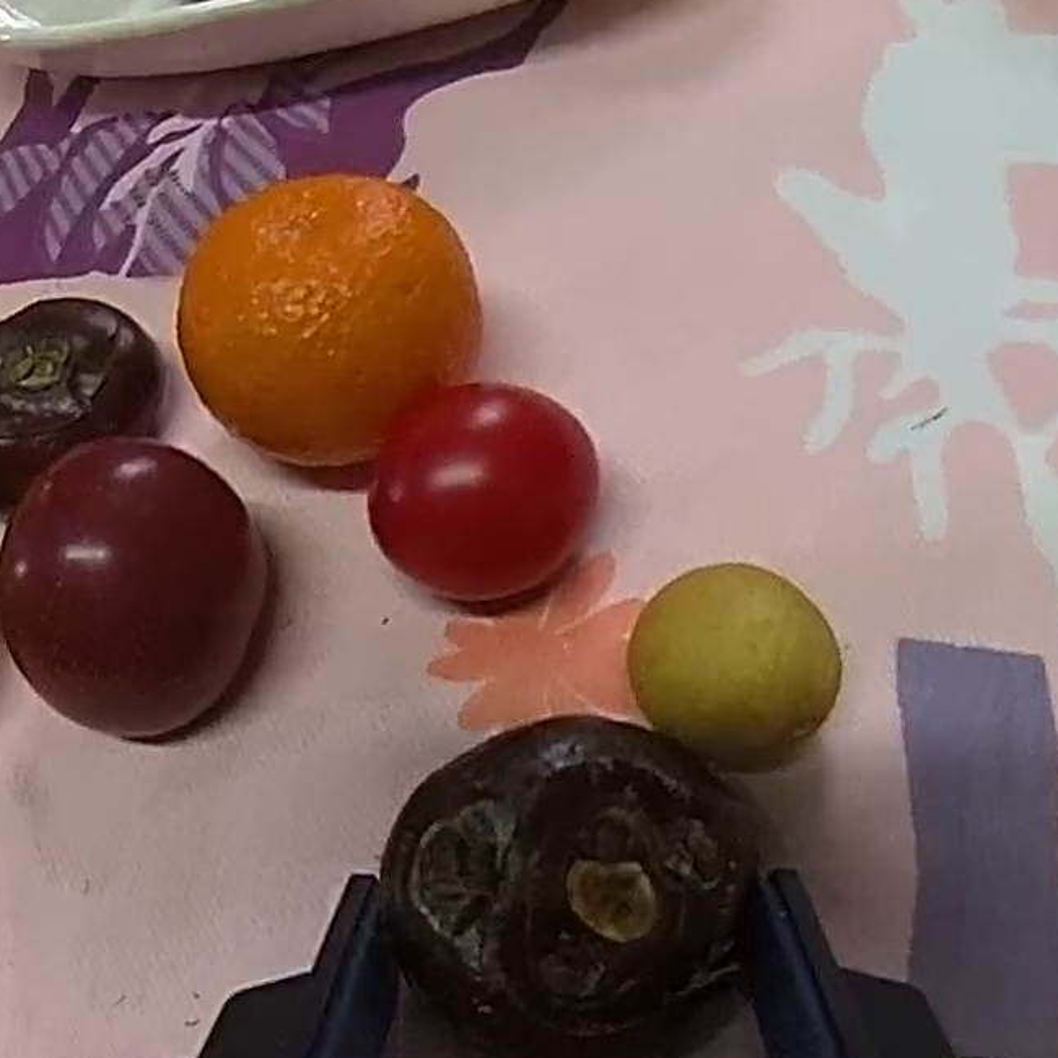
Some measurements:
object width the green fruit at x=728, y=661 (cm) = 2.6
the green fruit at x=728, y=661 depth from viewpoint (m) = 0.116
